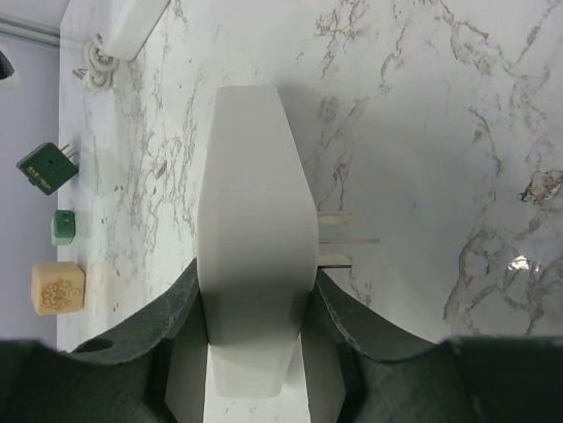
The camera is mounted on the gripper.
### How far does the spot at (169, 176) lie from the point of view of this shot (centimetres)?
32.4 cm.

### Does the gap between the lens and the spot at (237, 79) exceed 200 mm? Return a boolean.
True

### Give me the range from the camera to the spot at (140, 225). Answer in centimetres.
37.1 cm.

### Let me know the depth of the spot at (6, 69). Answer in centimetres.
42.9 cm.

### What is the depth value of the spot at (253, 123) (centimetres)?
13.5 cm.

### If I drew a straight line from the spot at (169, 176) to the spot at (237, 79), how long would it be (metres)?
0.112 m.

